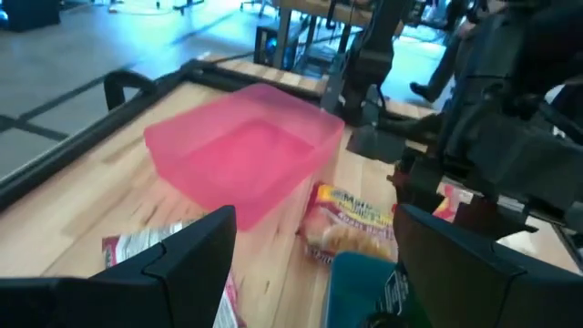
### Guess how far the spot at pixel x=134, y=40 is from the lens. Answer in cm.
About 291.6 centimetres

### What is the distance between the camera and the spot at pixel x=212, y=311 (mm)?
About 83 millimetres

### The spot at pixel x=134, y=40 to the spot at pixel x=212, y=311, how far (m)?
About 3.487 metres

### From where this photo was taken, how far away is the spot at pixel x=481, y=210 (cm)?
About 22.2 centimetres

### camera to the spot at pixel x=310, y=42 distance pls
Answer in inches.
About 98.8 inches

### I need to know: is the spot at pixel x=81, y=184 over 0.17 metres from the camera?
Yes

